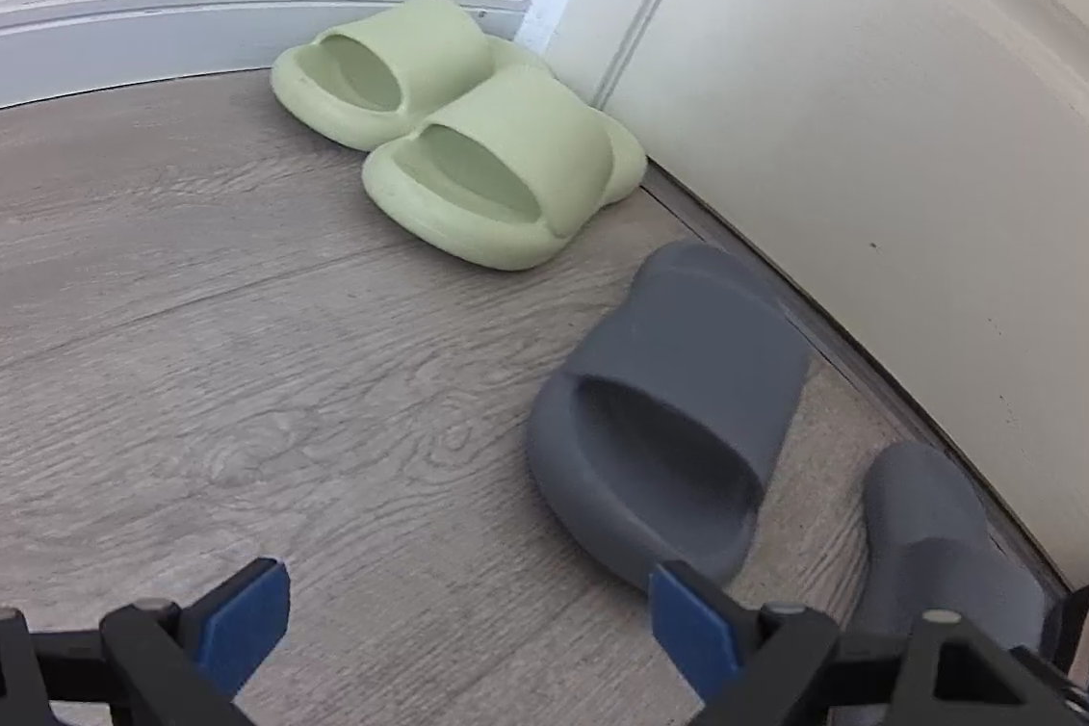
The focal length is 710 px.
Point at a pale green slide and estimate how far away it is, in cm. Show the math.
Pixel: (505, 169)
Opposite edges: (449, 104), (564, 243)
Size in the image = sqrt((564 - 449)^2 + (243 - 104)^2) = 180 px
True size: about 10.3 cm
Depth = focal length * true size / size in the image = 710 * 10.3 / 180 = 40.6 cm
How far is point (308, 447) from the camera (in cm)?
26.8
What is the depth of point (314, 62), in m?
0.412
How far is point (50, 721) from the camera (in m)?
0.060
